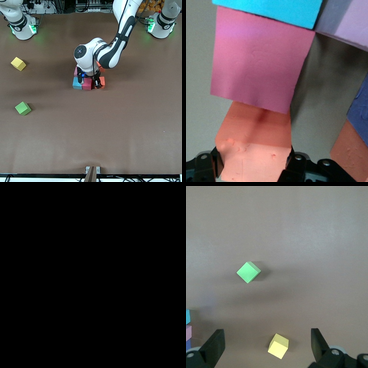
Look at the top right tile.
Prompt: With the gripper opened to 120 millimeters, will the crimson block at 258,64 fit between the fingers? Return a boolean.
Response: True

